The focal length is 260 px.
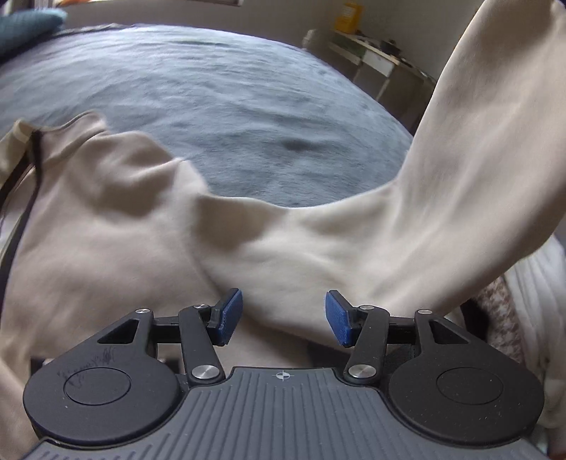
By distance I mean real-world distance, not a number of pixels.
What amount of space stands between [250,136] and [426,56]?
1826 mm

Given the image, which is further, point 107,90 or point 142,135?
point 107,90

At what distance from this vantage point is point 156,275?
177 mm

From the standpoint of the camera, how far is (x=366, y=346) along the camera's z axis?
2.88 inches

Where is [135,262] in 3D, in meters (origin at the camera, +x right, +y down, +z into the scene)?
(-0.114, 0.020, 0.178)

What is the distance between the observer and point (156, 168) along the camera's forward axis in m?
0.223

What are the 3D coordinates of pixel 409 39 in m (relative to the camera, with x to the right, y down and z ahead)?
(0.920, -1.458, 1.427)

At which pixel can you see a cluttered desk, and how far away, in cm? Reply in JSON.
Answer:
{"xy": [371, 59], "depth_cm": 134.9}

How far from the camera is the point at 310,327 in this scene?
0.165 m

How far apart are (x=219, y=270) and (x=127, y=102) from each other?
35.0 centimetres

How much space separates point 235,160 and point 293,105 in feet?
0.847

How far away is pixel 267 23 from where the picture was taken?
1.440 m

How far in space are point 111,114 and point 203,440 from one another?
1.388 feet

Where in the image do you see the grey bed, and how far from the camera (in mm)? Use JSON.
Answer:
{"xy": [212, 105], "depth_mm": 397}

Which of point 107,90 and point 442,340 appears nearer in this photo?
point 442,340

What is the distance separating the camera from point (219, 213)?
211 millimetres

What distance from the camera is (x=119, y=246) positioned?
0.601 ft

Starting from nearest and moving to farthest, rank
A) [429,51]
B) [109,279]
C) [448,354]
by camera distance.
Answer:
[448,354] → [109,279] → [429,51]

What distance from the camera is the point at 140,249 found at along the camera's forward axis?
186 mm
